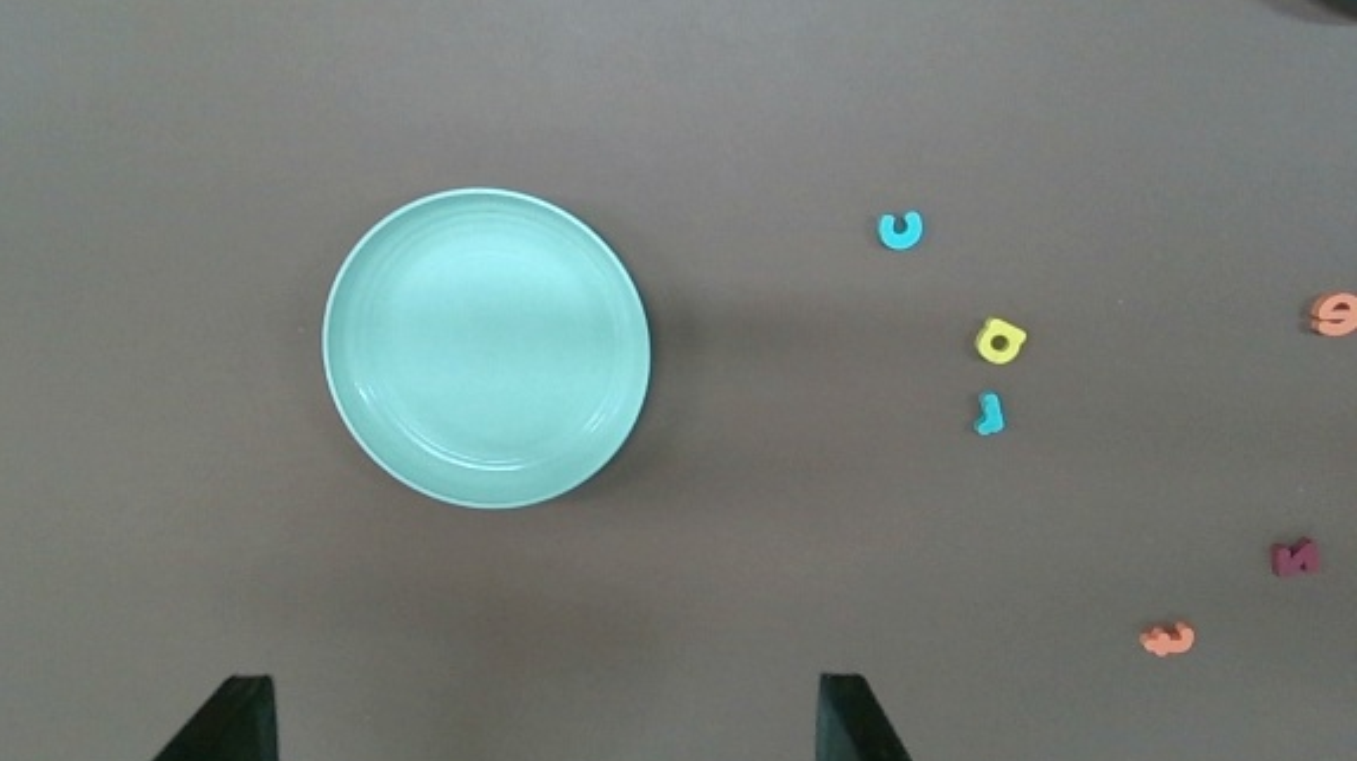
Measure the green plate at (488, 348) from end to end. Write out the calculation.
Actual size ≈ 19.8 cm
Edge pixels: (322, 349), (651, 349)
Size in the image = 651 − 322 = 329 px
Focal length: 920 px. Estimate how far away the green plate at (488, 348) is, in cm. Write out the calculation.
Depth = focal length × actual size / size in the image = 920 × 19.8 / 329 = 55.4 cm
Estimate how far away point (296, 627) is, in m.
0.629
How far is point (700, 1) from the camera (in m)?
0.519
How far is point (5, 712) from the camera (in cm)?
65.7
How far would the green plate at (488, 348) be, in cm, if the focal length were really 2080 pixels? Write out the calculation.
Depth = focal length × actual size / size in the image = 2080 × 19.8 / 329 = 125.2 cm
